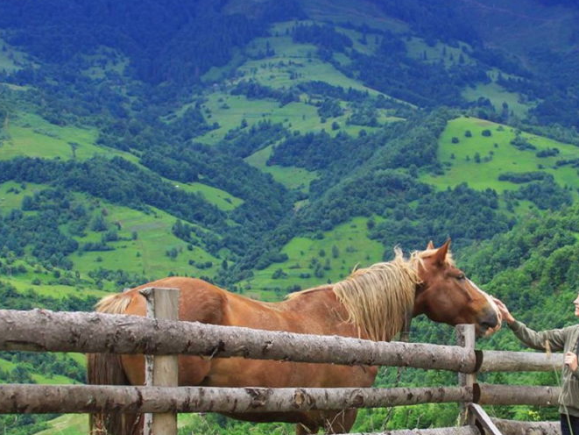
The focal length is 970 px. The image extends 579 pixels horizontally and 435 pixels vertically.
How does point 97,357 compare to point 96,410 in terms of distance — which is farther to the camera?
point 97,357

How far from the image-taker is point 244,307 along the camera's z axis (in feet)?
27.3

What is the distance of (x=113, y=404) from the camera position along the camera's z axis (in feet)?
15.4

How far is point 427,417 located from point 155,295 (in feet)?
48.4

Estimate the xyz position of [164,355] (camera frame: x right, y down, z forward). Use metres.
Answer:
(-0.64, 0.71, 4.98)

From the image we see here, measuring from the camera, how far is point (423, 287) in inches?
391

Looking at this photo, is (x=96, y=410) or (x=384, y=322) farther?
(x=384, y=322)

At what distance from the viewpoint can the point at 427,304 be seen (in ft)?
32.7

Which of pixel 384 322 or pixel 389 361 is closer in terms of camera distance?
pixel 389 361

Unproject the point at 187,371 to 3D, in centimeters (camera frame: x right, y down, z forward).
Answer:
(-80, 121, 759)

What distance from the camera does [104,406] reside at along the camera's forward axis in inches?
184

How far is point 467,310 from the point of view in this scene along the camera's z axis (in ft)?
32.5

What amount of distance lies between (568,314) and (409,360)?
63.3 meters

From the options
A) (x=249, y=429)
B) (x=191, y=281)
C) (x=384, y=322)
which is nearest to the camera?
(x=191, y=281)

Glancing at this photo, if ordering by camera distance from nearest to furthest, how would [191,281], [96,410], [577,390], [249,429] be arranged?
[96,410] → [577,390] → [191,281] → [249,429]

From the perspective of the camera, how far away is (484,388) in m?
7.16

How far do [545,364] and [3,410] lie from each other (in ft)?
16.5

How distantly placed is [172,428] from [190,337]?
0.48 meters

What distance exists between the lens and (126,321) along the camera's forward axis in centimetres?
472

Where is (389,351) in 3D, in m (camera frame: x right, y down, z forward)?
(0.66, 0.89, 6.40)

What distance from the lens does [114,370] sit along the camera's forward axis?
708cm

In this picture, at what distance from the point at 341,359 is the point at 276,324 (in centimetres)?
253

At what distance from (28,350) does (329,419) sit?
440 cm
